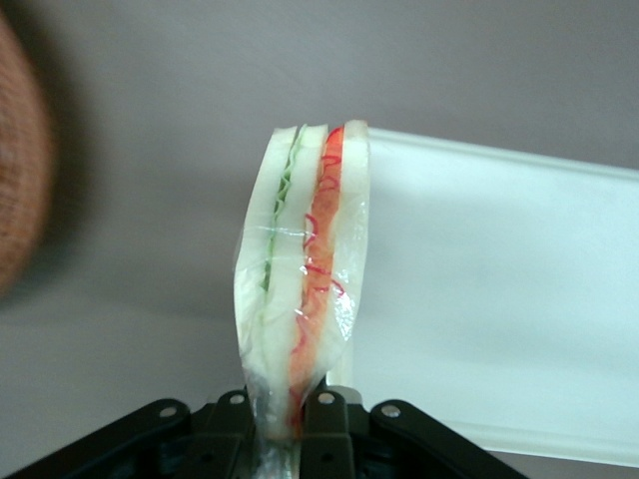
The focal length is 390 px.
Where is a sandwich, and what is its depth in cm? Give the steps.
Pixel: (301, 290)
Opposite edges: (234, 271), (360, 286)
Apparent size = sqrt((360 - 234)**2 + (286 - 271)**2) = 127 px
True size ~ 4.7 cm
Depth = focal length * true size / apparent size = 390 * 4.7 / 127 = 14.4 cm
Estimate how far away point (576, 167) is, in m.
0.289
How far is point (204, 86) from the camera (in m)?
0.272
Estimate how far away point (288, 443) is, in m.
0.121
